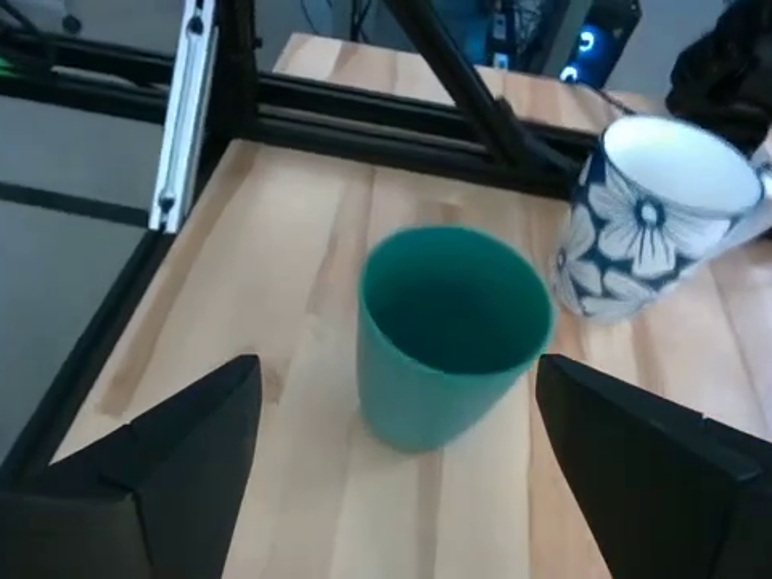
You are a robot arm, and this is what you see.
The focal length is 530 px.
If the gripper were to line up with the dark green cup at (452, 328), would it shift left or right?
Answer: Relative to the gripper, the dark green cup at (452, 328) is on the right.
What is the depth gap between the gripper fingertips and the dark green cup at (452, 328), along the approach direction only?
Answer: Along the gripper's pointing direction, the dark green cup at (452, 328) lies ahead of the fingertips by 0.139 meters.
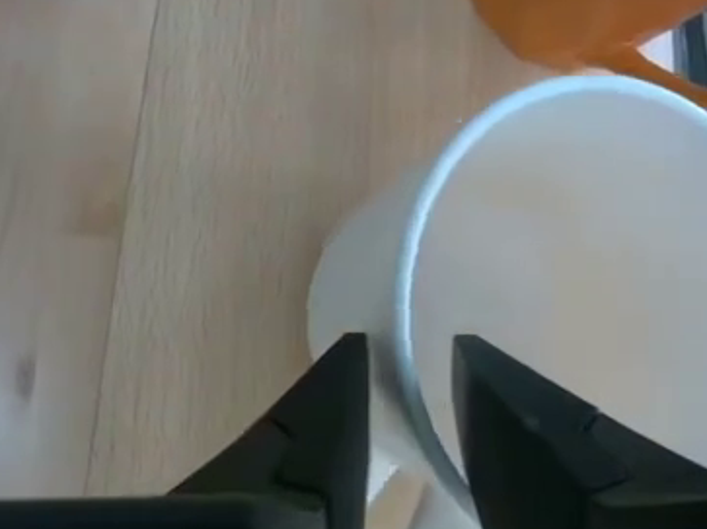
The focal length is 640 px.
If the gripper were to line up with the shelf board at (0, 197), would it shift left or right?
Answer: Relative to the gripper, the shelf board at (0, 197) is on the left.
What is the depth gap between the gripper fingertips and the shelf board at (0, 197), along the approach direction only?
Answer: Along the gripper's pointing direction, the shelf board at (0, 197) lies ahead of the fingertips by 0.188 meters.
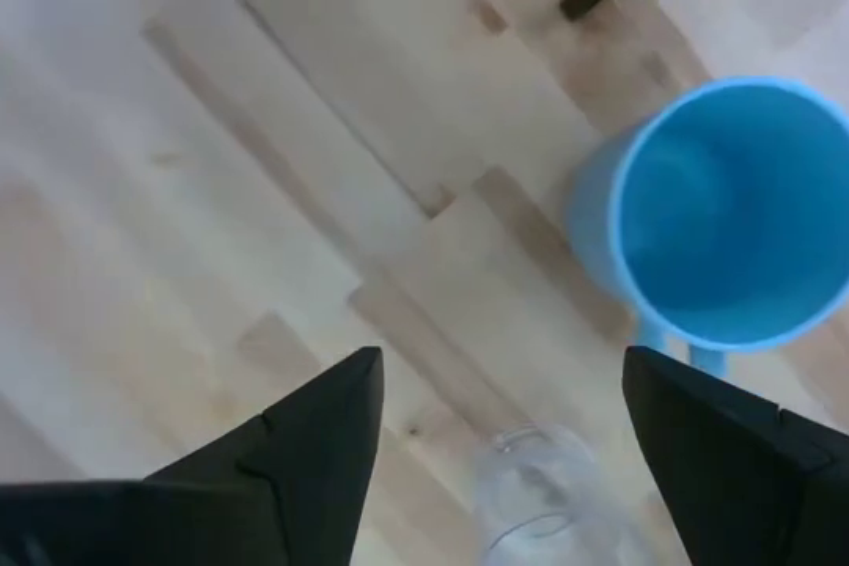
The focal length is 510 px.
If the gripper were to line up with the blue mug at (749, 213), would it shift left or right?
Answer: Relative to the gripper, the blue mug at (749, 213) is on the right.
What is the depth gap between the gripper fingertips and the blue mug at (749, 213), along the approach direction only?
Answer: Along the gripper's pointing direction, the blue mug at (749, 213) lies ahead of the fingertips by 0.126 meters.
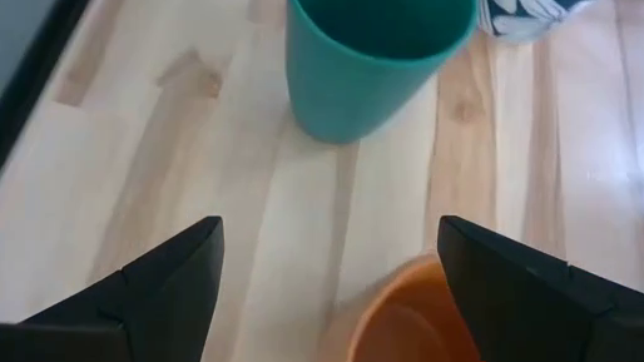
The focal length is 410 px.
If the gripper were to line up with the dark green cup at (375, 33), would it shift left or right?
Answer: Relative to the gripper, the dark green cup at (375, 33) is on the right.
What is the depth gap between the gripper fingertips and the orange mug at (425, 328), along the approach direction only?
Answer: Along the gripper's pointing direction, the orange mug at (425, 328) lies ahead of the fingertips by 0.070 meters.
